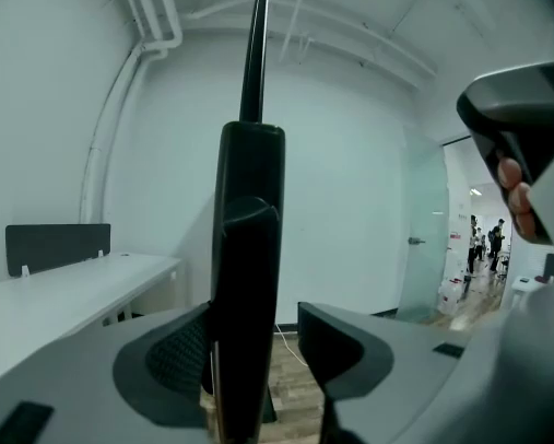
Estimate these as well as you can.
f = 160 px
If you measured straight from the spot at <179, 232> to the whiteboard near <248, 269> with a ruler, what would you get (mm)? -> about 1402 mm
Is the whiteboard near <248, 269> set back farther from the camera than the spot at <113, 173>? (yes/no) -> no
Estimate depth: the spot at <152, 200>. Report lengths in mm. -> about 1165 mm
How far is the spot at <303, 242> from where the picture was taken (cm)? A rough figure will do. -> about 151 cm
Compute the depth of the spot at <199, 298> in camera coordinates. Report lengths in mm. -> about 1298 mm
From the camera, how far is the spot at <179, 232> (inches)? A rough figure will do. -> about 49 in
